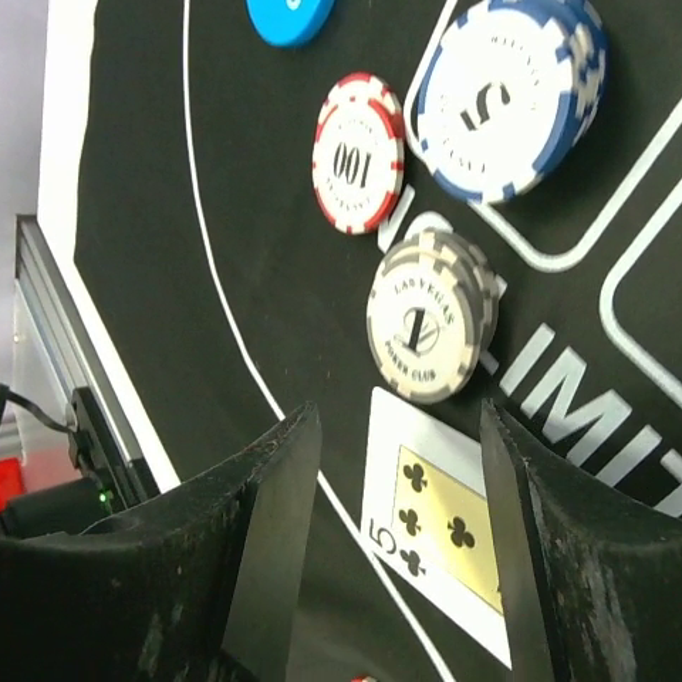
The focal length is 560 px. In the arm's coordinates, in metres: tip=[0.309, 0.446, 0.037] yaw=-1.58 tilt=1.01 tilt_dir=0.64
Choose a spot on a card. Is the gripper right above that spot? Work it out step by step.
Card: pixel (455, 574)
Spot straight below the gripper: (449, 404)
Gap right in the picture ≈ -0.001 m
Gap up in the picture ≈ -0.054 m
Picture right, in the arm's axes = (cos(yaw), sin(yaw)) = (cos(-1.58), sin(-1.58)) = (-0.009, -1.000)
Picture up, in the arm's axes = (-sin(yaw), cos(yaw)) = (1.000, -0.009)
Move = gap right * picture right + gap up * picture up = -0.001 * (-0.009, -1.000) + (-0.054) * (1.000, -0.009) = (-0.054, 0.001) m
Target = tip + move = (0.309, 0.446) + (-0.054, 0.001) = (0.255, 0.447) m
Distance to move = sqrt((-0.054)^2 + 0.001^2) = 0.054 m
Lined up (within 0.02 m)? 0.054 >= 0.02, so no
